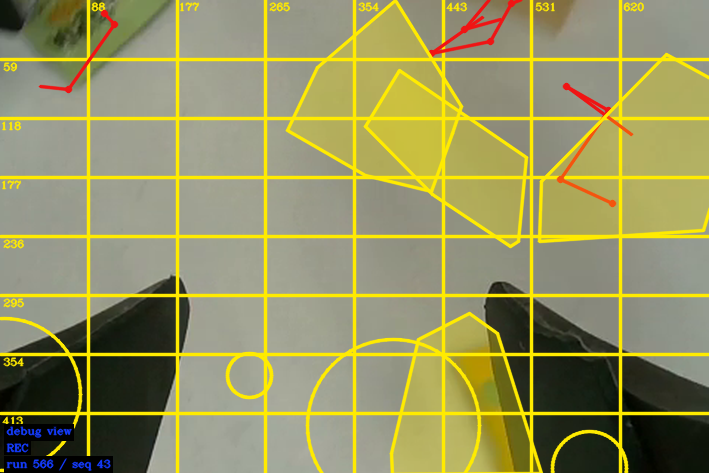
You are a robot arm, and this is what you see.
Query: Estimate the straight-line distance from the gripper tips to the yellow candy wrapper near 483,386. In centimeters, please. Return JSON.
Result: {"estimate_cm": 19.1}
